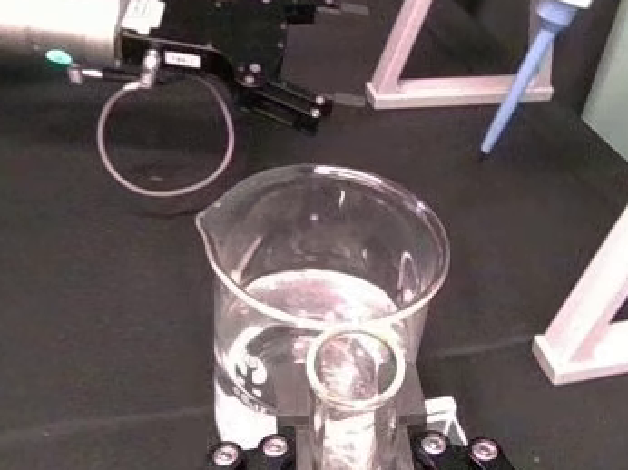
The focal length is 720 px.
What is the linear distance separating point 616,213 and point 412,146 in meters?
0.154

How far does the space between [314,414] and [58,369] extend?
0.260 m

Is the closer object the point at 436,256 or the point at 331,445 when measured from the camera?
the point at 331,445

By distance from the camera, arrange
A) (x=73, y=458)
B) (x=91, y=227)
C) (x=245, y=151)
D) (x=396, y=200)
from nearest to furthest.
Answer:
(x=396, y=200) < (x=73, y=458) < (x=91, y=227) < (x=245, y=151)

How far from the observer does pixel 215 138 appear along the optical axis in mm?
533

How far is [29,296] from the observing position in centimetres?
40.3

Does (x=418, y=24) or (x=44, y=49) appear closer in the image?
(x=44, y=49)

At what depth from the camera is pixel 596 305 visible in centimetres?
36.3

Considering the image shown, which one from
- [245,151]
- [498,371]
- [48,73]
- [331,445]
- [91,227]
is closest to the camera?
[331,445]

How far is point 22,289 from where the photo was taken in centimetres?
40.5

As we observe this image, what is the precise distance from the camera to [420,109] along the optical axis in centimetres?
59.9

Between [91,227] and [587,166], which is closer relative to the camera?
[91,227]

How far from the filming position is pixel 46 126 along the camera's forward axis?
1.738ft

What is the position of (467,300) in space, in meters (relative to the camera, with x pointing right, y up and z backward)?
(0.091, -0.038, -0.436)

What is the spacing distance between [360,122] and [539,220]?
0.531ft

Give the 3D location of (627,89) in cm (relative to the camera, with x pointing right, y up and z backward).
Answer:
(42.7, 19.9, -96.9)

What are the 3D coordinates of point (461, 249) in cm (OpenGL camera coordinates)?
(9.6, -0.9, -47.0)

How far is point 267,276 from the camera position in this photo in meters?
0.316

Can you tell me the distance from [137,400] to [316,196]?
0.456 feet

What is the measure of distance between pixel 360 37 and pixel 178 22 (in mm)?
314

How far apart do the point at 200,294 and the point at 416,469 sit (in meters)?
0.283

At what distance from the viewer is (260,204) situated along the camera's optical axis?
0.995ft

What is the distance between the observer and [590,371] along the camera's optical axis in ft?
1.271
